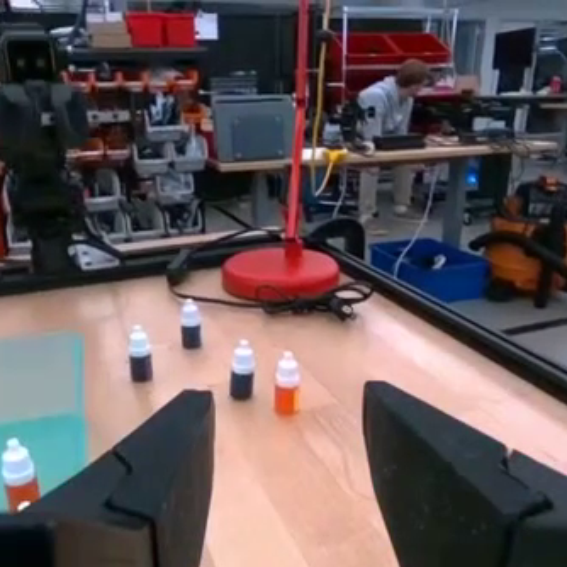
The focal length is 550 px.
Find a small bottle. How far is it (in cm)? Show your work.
Pixel: (289, 379)
Opposite edges: (287, 352), (287, 415)
Size in pixels = 415 − 352 = 63 px
Actual size ≈ 4.9 cm
Distance = focal length × actual size ÷ size in pixels = 550 × 4.9 ÷ 63 = 42.8 cm
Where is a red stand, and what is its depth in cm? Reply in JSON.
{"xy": [280, 272], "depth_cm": 65.9}
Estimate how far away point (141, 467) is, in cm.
6.8
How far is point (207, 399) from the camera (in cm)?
9.5
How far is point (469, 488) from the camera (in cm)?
6.7
